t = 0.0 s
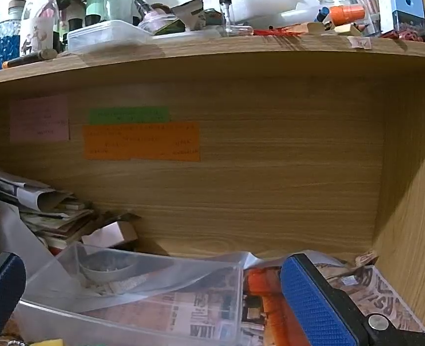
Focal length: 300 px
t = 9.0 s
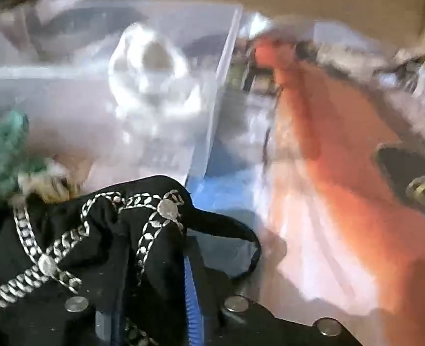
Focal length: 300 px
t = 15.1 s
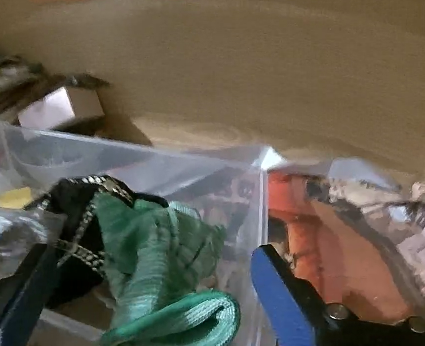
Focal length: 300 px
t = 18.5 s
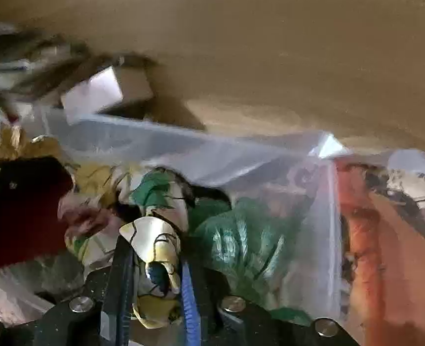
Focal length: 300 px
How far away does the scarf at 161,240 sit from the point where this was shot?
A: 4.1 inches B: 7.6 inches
A
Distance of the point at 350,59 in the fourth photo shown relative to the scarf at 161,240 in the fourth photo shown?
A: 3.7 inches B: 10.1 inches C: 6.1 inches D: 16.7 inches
B
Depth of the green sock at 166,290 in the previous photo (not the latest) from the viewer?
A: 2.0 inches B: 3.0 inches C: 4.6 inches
C
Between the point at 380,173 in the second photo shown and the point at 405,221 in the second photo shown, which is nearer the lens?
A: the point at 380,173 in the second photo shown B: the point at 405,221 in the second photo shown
B
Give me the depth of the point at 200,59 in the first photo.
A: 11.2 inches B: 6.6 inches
A
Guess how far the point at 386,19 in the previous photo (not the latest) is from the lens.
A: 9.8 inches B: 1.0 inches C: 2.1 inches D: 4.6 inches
A
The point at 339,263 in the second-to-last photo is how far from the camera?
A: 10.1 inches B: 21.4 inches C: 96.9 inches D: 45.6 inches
A
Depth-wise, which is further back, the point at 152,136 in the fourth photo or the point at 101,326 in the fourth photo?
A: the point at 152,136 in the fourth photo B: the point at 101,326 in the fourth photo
A
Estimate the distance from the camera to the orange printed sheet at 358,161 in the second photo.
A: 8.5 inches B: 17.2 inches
A
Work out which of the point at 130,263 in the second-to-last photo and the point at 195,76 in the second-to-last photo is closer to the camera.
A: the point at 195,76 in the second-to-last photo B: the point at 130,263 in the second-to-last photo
B
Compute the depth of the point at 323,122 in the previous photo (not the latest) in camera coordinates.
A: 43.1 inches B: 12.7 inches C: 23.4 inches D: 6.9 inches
B
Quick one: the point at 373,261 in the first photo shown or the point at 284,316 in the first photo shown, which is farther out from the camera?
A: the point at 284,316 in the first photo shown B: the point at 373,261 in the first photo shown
B
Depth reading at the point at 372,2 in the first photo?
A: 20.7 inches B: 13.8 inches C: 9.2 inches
B
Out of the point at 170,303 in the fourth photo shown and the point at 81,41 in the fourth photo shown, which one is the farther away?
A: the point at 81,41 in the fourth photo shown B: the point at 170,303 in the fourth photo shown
A
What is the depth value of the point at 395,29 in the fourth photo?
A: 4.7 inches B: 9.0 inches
B
